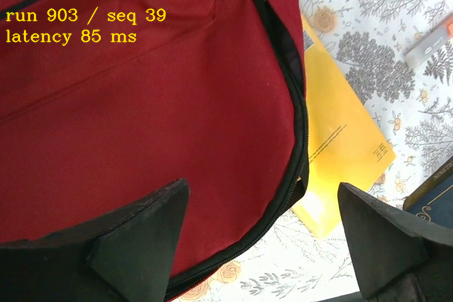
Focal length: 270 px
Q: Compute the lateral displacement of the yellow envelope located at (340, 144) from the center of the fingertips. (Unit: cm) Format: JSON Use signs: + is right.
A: {"right_cm": 9.1}
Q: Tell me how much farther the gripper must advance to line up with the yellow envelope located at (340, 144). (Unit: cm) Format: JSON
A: {"estimate_cm": 13.3}
